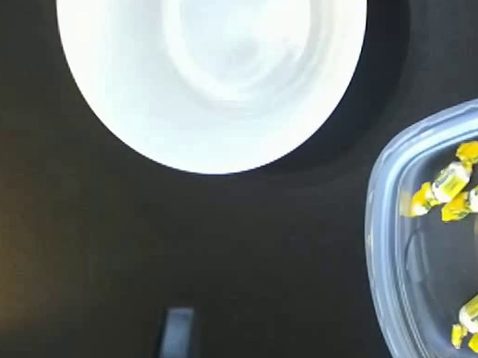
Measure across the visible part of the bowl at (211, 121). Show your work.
Physical span ≈ 15.6 cm
Opposite edges: (66, 56), (358, 56)
Span in the image = 358 − 66 = 292 px
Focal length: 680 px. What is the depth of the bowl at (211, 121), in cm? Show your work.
Depth = focal length × physical span ÷ span in the image = 680 × 15.6 ÷ 292 = 36.3 cm
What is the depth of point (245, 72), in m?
0.41
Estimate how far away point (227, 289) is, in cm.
46.1
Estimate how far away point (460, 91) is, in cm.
38.3
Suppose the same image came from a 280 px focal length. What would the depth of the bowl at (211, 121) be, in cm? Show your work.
Depth = focal length × physical span ÷ span in the image = 280 × 15.6 ÷ 292 = 15.0 cm
